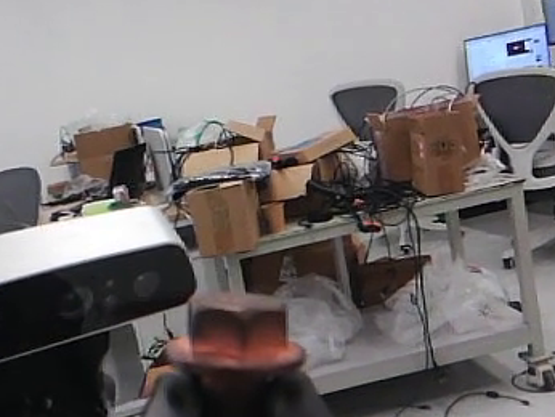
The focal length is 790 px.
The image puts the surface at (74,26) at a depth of 3.8 m.
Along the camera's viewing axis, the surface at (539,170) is 3.7 m out.
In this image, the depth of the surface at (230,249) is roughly 2.3 m.
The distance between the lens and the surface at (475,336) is 2.6 m.
